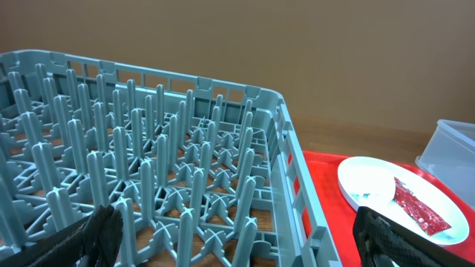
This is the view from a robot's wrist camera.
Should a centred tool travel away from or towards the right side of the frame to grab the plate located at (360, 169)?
Towards

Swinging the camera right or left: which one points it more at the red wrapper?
Right

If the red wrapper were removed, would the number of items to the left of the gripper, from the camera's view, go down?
No

